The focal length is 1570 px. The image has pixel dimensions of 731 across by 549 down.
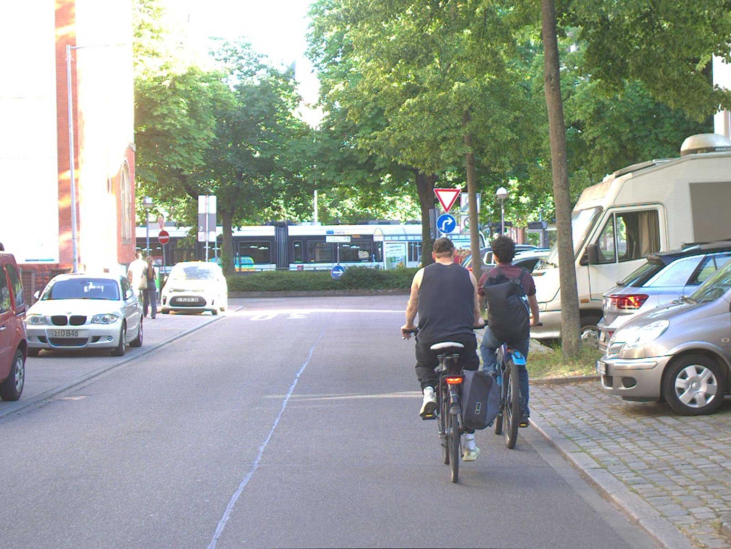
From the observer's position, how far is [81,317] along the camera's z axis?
26416 millimetres

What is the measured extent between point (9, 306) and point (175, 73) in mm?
37935

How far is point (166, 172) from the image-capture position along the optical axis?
5728cm

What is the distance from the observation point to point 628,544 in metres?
8.86

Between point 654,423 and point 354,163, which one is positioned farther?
point 354,163

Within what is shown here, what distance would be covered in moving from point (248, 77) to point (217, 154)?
4377 millimetres

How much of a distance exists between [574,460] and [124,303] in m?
15.9

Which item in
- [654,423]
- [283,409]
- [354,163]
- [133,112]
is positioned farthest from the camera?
[354,163]

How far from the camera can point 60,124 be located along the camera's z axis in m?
44.0

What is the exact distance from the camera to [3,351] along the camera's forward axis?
1750 centimetres

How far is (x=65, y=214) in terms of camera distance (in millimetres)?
43992

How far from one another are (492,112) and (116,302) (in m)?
9.80

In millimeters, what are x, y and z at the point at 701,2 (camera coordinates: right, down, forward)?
(3891, -3129, 18097)

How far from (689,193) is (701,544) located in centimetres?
1338

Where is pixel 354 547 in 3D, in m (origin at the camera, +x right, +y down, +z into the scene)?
(-0.06, 1.48, 8.59)

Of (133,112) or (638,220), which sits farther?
(133,112)

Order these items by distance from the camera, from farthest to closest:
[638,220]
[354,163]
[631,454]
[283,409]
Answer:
[354,163] → [638,220] → [283,409] → [631,454]

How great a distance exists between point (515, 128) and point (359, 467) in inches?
884

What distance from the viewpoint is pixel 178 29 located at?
56.1 meters

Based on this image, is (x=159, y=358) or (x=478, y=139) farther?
(x=478, y=139)

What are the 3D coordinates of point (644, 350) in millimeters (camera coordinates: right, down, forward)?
(2614, 707, 14622)

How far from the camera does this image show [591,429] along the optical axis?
47.6 ft

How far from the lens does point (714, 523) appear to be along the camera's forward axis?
30.0 feet
